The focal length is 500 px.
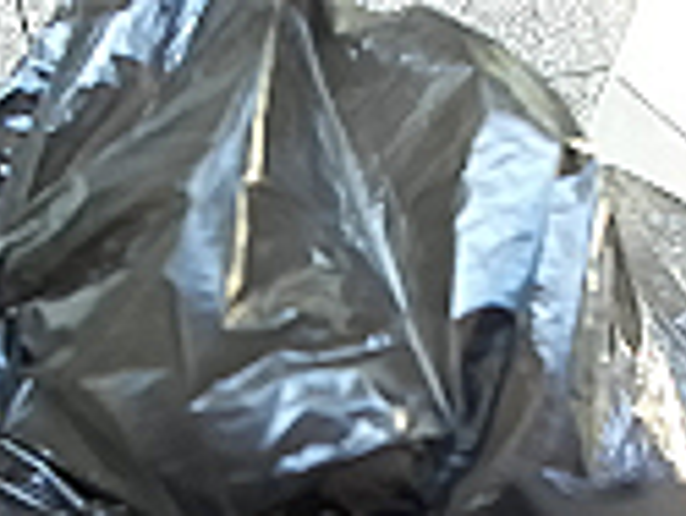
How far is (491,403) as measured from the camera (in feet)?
0.393

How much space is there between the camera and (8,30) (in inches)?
30.31

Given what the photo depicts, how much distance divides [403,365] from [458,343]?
0.049 ft

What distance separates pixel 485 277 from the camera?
124mm

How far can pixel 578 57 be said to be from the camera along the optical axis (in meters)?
1.213

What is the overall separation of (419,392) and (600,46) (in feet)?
4.666

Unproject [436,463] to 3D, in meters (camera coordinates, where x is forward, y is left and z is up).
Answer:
(0.121, -0.023, -0.051)

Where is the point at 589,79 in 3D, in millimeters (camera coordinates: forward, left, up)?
(1216, -612, 443)

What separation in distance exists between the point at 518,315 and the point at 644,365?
0.141ft

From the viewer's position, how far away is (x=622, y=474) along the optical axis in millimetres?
124

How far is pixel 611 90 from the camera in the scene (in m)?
1.238

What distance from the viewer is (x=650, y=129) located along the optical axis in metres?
1.271

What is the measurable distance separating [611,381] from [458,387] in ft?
0.136

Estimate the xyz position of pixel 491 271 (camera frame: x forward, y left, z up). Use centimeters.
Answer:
(12.4, -3.7, -0.3)

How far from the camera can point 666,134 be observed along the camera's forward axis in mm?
1293

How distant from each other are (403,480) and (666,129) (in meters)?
1.499

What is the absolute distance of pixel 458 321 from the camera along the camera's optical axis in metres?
0.124
